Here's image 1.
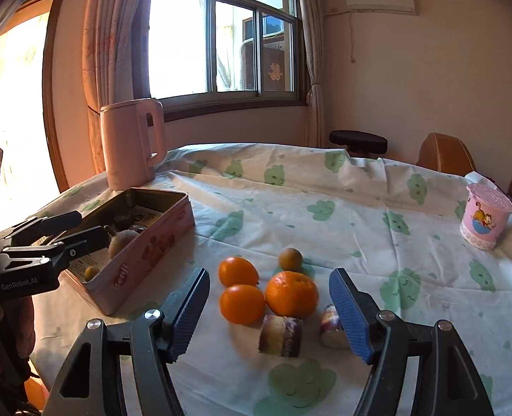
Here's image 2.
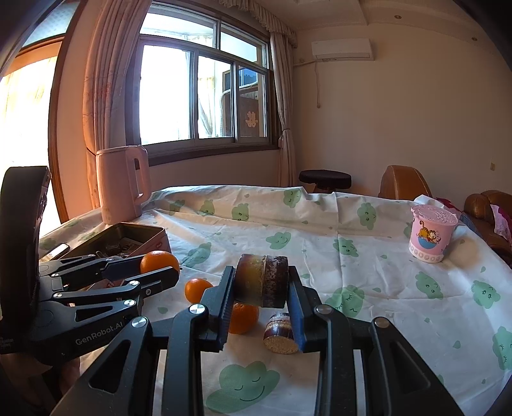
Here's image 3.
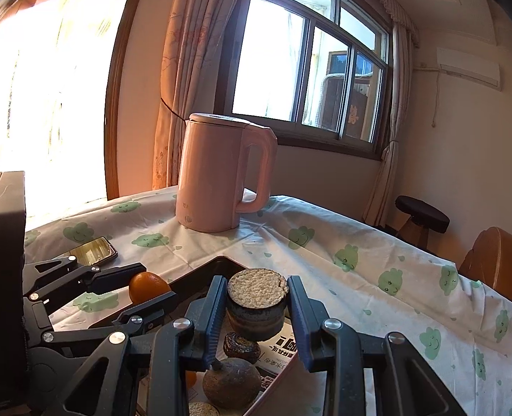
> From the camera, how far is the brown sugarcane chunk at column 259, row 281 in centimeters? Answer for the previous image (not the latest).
10.3 cm
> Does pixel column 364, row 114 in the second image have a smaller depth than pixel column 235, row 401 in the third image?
no
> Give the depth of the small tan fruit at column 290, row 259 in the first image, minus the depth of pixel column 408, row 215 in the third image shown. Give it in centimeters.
-172.6 cm
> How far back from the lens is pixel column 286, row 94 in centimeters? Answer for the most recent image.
132.8 cm
